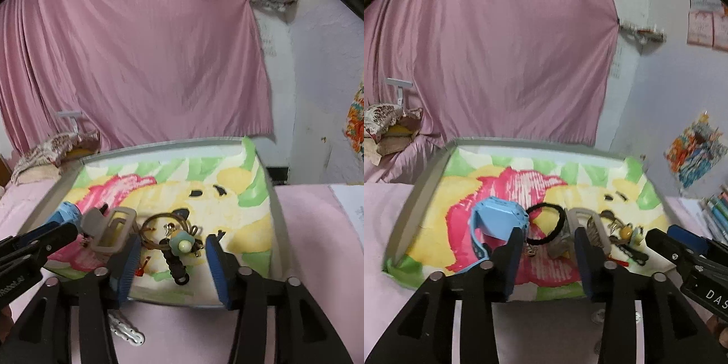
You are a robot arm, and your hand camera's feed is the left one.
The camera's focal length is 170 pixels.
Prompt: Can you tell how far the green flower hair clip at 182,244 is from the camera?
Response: 147 millimeters

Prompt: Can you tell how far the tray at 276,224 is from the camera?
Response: 139 millimeters

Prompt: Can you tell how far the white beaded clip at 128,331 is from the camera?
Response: 99 millimeters

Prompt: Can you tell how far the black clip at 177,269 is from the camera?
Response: 137 millimeters

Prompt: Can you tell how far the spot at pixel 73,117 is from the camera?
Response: 1076 millimeters

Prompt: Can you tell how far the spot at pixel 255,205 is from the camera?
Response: 186 millimeters

